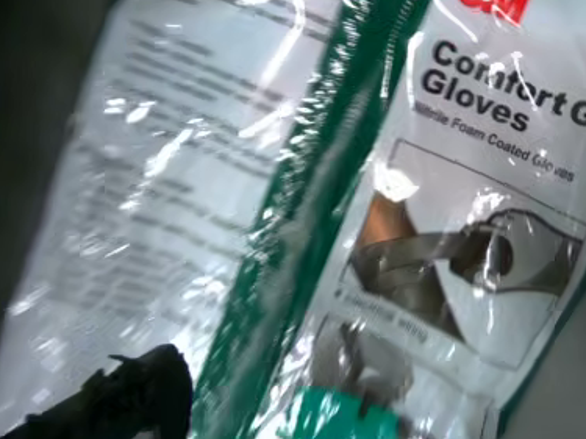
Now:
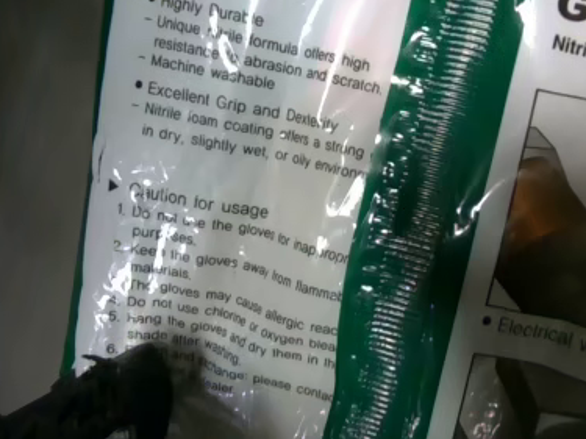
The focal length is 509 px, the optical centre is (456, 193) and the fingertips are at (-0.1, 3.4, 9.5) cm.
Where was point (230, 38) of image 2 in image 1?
[186, 61]
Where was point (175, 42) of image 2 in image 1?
[146, 57]
